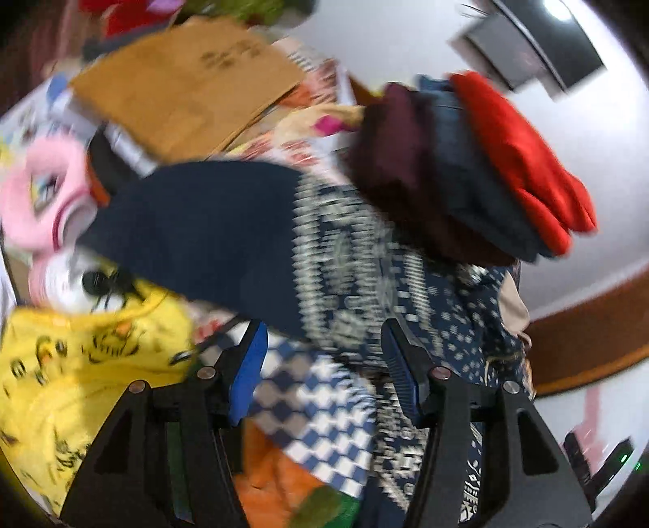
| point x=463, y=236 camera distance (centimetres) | 27 |
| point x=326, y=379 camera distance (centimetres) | 16 |
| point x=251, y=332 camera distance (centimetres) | 10 |
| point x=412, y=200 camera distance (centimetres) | 24 |
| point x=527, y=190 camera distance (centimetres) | 16 |
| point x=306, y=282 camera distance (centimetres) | 17 |
